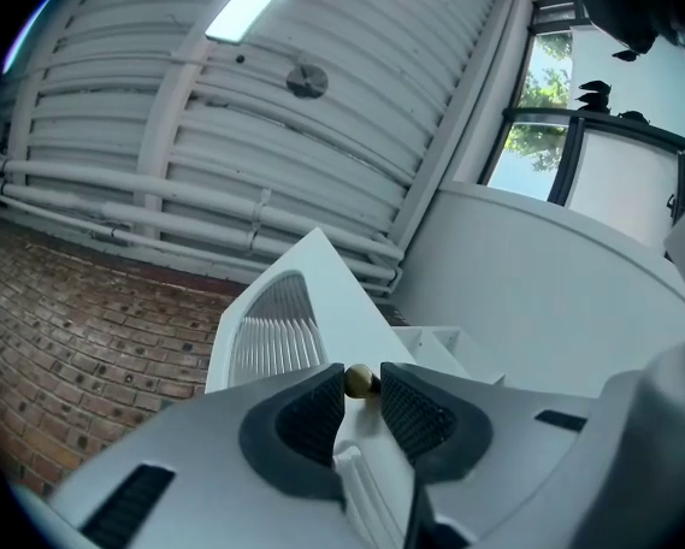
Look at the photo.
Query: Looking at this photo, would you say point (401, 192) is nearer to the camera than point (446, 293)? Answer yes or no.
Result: no
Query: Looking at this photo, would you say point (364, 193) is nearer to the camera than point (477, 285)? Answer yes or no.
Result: no
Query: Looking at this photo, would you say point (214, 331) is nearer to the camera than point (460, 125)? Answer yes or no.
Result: yes
